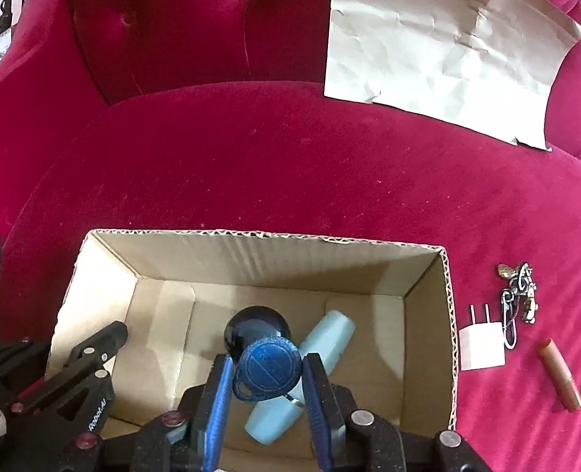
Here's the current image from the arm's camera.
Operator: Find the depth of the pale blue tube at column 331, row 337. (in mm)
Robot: About 159mm.
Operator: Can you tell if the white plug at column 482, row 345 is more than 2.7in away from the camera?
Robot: Yes
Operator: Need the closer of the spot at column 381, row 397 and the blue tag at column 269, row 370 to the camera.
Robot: The blue tag at column 269, row 370 is closer to the camera.
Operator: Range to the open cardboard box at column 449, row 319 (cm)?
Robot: Approximately 11.5cm.
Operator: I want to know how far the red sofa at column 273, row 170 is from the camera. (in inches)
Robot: Roughly 9.9in from the viewpoint.
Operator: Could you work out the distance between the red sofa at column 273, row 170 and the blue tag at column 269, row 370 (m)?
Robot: Best guess: 0.181m.
